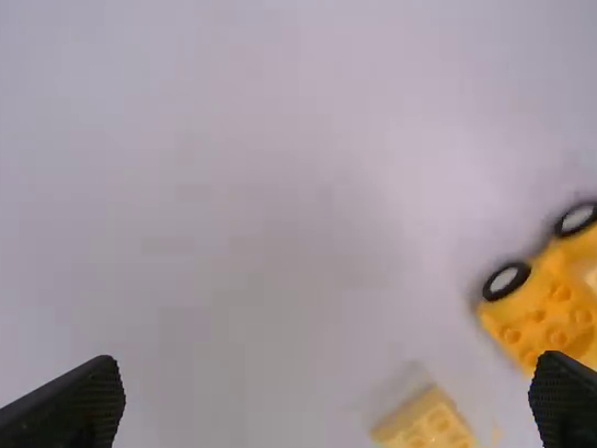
the depth at the spot at pixel <452, 131>? Use mm. Tell me briefly.
The depth of the spot at pixel <452, 131> is 223 mm.

The spot at pixel <255, 362> is how far from the camera? Use mm. Answer in a sentence.
The z-distance from the camera to the spot at pixel <255, 362> is 247 mm.

distance from camera to the spot at pixel <351, 75>? Use mm. Answer in a sentence.
In camera coordinates, the spot at pixel <351, 75> has a depth of 226 mm.

which one closer to camera, the spot at pixel <103, 447> or the spot at pixel <429, 96>? Answer in a sentence.
From the camera's viewpoint, the closer of the spot at pixel <103, 447> and the spot at pixel <429, 96> is the spot at pixel <103, 447>.

